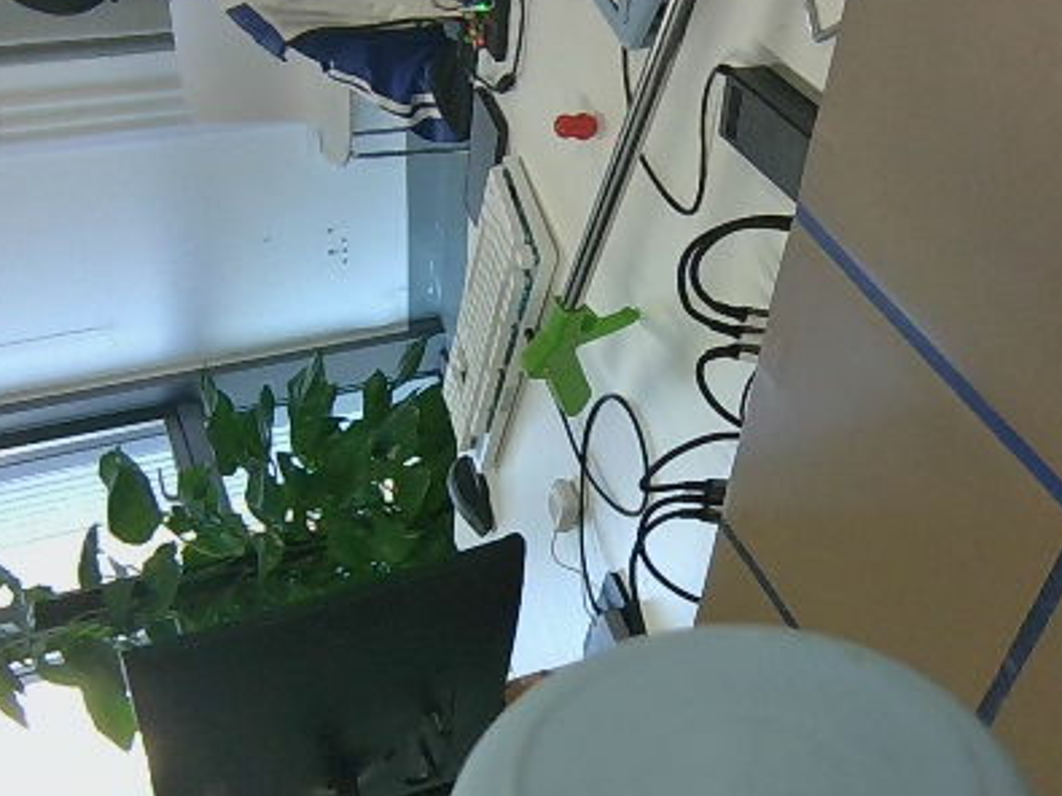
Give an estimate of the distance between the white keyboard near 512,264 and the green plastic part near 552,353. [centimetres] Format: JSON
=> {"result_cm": 25.9}
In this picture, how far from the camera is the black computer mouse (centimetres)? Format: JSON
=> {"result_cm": 160.2}
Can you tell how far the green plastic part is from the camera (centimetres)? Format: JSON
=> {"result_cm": 101.0}
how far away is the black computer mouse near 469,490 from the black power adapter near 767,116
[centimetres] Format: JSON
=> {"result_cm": 93.6}
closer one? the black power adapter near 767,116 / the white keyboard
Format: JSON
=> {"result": "black power adapter"}
